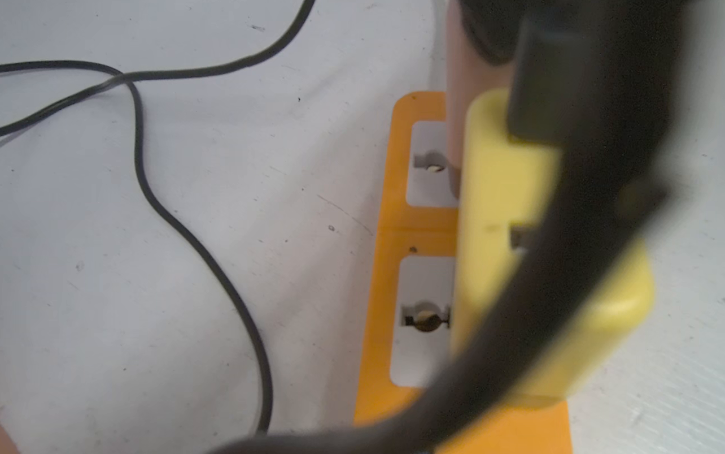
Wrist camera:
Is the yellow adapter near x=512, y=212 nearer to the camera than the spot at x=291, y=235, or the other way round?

the yellow adapter near x=512, y=212

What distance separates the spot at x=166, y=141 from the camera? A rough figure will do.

20 cm

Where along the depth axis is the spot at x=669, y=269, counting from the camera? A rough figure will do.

13 cm

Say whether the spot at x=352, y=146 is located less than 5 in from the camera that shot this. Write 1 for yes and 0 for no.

0

